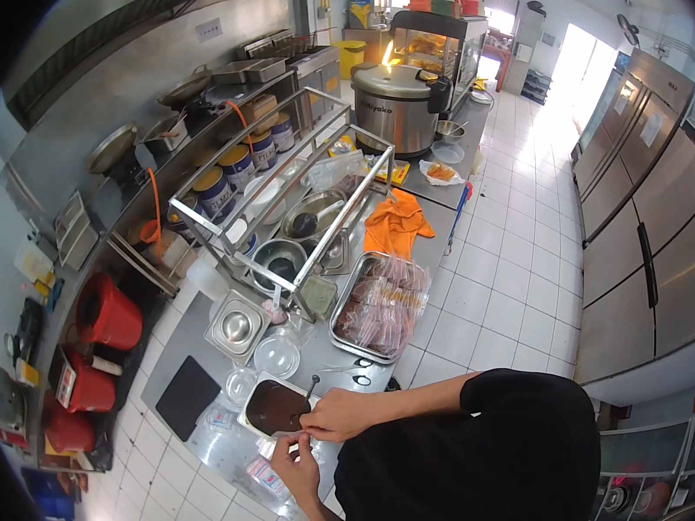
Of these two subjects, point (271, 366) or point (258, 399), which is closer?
point (258, 399)

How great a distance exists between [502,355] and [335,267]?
1306 mm

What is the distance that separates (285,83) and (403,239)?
6.841 feet

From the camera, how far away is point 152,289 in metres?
1.601

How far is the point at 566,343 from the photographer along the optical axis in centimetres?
143.0

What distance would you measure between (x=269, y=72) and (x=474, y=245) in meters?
2.242

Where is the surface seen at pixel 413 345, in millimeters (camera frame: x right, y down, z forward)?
(396, 517, 1520)

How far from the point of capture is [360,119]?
42.53 inches

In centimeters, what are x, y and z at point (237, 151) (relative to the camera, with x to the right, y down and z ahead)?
(-96.3, -94.1, 202.1)

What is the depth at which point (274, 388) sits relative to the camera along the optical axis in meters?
0.628

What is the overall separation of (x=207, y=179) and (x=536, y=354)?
2873 mm

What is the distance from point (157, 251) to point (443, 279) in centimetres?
219.6

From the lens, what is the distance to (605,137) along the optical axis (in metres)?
1.453

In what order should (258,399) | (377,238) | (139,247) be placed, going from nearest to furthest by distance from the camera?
(258,399) < (377,238) < (139,247)

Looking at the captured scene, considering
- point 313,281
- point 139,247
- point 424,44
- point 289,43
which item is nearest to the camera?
point 313,281

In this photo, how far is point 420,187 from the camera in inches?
41.49

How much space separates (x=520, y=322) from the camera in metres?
1.543

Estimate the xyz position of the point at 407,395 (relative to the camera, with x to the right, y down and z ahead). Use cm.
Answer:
(9.6, 22.5, 39.4)

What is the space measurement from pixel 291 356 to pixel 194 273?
1.315 ft

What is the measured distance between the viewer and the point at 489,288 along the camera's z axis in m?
1.719

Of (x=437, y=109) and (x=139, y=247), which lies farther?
(x=139, y=247)

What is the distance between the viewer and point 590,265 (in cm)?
128.5

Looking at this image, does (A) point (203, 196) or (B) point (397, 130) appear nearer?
(B) point (397, 130)
